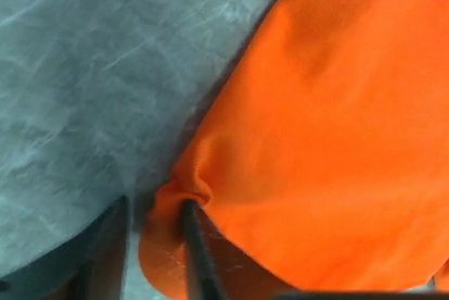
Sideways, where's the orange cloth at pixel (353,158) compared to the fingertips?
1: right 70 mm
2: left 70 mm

1

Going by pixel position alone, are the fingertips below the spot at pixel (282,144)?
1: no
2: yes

2

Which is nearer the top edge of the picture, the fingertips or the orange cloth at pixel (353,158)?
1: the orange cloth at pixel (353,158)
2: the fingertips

1

